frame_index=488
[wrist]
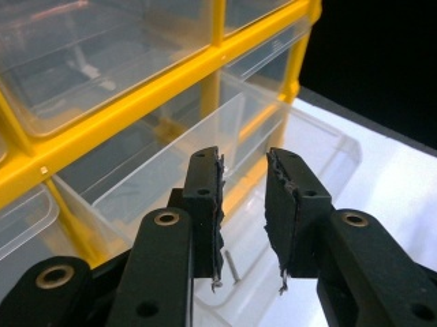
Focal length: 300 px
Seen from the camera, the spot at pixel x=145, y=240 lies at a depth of 67 mm.
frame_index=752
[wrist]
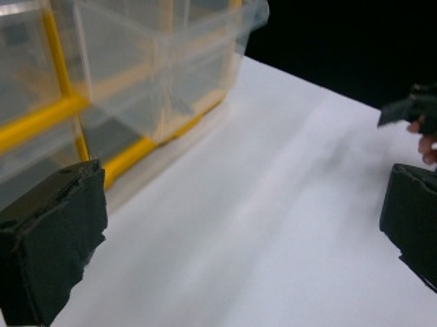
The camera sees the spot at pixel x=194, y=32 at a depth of 169 mm.
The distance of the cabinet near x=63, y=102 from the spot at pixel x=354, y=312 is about 308 mm.
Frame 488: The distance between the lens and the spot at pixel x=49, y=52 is 107 mm.
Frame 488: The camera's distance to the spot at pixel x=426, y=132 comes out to 591 mm.
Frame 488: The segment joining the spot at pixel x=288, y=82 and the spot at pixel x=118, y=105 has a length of 208 mm.
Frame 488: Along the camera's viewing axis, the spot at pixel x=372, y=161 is 426 mm out.
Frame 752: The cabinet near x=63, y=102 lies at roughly 230 mm from the camera.
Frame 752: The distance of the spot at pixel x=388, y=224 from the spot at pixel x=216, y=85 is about 190 mm.
